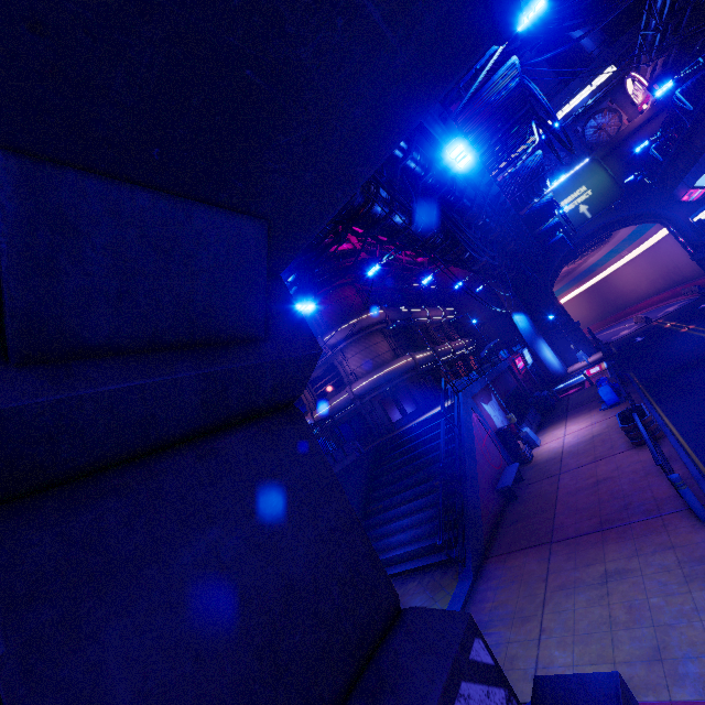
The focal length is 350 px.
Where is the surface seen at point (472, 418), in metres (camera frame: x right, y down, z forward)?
(5.78, 3.17, 17.05)

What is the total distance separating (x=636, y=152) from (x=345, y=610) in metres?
50.1

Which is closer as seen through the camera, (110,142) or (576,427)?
(110,142)

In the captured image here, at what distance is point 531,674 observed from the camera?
6.61 m

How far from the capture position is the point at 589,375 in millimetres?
31094

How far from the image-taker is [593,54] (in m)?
40.1

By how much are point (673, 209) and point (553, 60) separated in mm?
32757

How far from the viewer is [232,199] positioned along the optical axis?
8.03ft

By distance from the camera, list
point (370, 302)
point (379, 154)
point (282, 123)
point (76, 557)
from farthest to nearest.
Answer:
point (370, 302) → point (379, 154) → point (282, 123) → point (76, 557)

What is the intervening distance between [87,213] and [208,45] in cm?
101

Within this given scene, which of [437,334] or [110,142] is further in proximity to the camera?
[437,334]

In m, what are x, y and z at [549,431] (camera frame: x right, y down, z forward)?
(11.68, 4.68, 20.94)

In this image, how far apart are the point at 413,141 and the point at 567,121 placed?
43287 mm

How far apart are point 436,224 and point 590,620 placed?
39.1 feet

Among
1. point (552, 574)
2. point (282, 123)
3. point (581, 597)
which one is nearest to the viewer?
point (282, 123)

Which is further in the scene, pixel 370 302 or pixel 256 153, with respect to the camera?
pixel 370 302

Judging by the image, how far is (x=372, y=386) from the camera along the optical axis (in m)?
27.1

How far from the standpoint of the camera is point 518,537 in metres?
11.5

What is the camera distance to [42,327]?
1.74m

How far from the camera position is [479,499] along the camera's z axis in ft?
43.7

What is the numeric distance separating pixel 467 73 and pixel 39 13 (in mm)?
11603

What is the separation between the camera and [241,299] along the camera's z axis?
2.74 meters

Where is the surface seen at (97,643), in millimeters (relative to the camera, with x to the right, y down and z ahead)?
(-1126, 1287, 1557)
